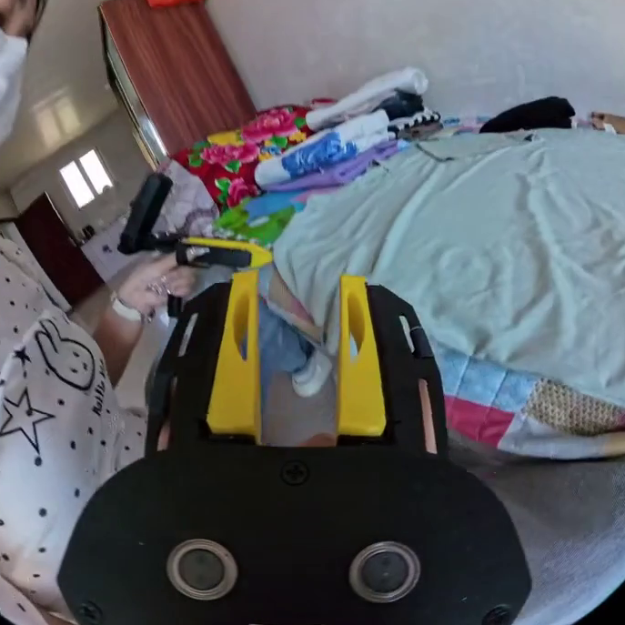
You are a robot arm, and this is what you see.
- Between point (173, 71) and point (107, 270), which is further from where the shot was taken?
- Point (107, 270).
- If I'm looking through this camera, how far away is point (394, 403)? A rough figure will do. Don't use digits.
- Three inches.
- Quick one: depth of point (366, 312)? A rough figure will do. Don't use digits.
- Four inches.
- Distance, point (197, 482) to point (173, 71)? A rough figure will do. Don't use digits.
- Eighty-nine inches.
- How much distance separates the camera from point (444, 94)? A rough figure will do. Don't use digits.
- Thirty-four inches.
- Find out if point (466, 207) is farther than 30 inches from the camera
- No.
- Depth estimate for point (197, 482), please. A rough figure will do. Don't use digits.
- Two inches.
